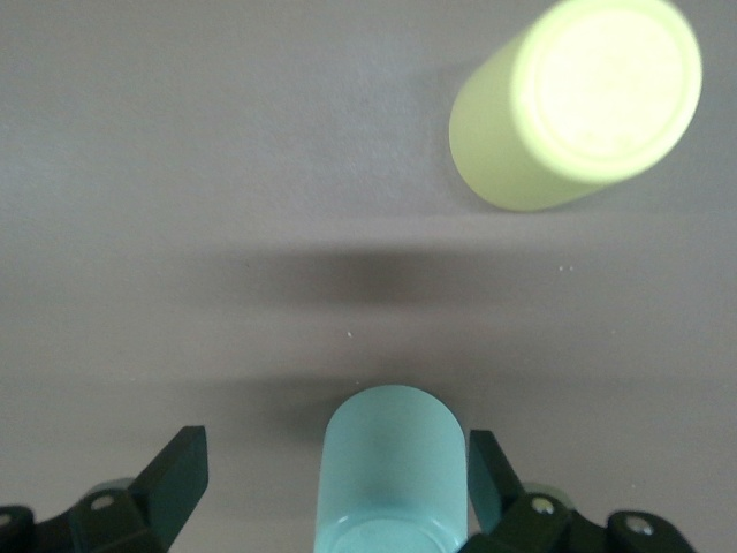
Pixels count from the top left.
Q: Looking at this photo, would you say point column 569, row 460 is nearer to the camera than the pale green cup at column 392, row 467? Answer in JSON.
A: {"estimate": false}
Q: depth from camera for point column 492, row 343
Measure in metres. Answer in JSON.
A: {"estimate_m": 0.228}
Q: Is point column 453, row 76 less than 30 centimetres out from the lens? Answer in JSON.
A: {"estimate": true}
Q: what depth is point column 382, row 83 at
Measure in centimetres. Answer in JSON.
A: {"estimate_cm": 21.1}
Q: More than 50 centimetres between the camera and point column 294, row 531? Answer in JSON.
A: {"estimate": false}
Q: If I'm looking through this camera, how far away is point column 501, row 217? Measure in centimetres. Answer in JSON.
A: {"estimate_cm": 21.8}
